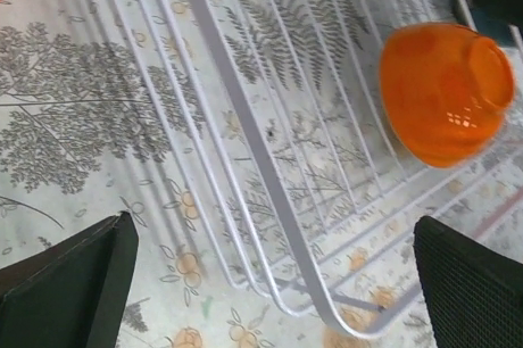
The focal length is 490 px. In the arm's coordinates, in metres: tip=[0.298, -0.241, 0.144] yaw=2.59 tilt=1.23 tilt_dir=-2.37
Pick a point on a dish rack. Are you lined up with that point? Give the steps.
Dish rack: pixel (254, 30)
Spot straight below the gripper: (125, 254)
Gap right in the picture ≈ 0.074 m
Gap up in the picture ≈ 0.156 m
Picture right, in the arm's axes = (cos(yaw), sin(yaw)) = (cos(2.59), sin(2.59)) = (-0.852, 0.524)
Picture up, in the arm's axes = (-sin(yaw), cos(yaw)) = (-0.524, -0.852)
Move = gap right × picture right + gap up × picture up = 0.074 × (-0.852, 0.524) + 0.156 × (-0.524, -0.852) = (-0.145, -0.094) m
New position = tip + move = (0.298, -0.241) + (-0.145, -0.094) = (0.153, -0.335) m
Length of the move = √((-0.145)² + (-0.094)²) = 0.173 m
Lined up (within 0.02 m)? 0.173 ≥ 0.02, so no
